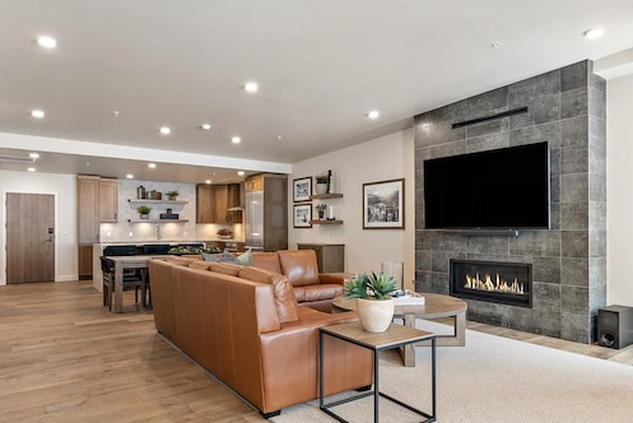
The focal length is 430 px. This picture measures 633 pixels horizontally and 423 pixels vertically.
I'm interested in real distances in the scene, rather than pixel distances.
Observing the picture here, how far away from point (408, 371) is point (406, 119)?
388 centimetres

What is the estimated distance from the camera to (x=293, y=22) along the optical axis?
343 cm

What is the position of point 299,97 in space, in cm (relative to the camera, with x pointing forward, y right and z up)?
(533, -20, 138)

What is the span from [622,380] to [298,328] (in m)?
2.53

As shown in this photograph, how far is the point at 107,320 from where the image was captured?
5.62m

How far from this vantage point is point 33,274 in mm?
9824

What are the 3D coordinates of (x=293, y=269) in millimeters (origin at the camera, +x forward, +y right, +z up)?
(5576, -293, -752)

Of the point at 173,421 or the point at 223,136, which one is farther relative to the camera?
the point at 223,136

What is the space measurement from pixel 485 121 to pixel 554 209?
1.33 metres

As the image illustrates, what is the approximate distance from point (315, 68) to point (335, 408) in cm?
317

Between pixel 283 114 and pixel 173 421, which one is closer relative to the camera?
pixel 173 421

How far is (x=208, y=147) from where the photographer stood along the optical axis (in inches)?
320

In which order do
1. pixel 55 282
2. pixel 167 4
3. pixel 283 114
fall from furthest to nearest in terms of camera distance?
pixel 55 282, pixel 283 114, pixel 167 4

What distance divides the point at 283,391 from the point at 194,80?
3.42 meters

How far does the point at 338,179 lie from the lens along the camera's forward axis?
8382mm

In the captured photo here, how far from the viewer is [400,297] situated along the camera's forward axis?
3.96 meters

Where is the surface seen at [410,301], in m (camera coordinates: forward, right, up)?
(3.86, 0.85, -0.81)

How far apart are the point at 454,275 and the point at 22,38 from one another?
5104 millimetres

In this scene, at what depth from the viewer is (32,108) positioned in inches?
223

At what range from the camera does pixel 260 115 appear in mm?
6062

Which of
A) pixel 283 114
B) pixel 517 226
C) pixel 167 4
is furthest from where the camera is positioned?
pixel 283 114

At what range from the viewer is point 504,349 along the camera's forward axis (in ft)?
13.2

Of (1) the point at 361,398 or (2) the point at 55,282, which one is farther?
(2) the point at 55,282
